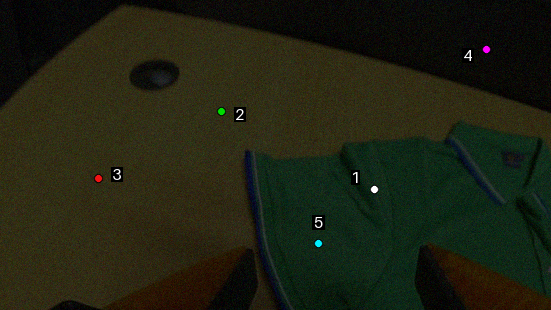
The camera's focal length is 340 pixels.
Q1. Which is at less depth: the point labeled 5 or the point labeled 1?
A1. The nearer one is the point labeled 5.

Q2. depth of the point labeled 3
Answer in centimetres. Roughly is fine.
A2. It's 23 centimeters away.

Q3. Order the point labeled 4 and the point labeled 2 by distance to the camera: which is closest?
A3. The point labeled 2 is nearer the lens.

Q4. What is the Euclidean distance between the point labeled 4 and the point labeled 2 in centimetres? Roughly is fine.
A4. roughly 37 centimeters

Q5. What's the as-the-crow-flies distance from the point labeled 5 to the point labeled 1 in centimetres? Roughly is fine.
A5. Close to 8 centimeters.

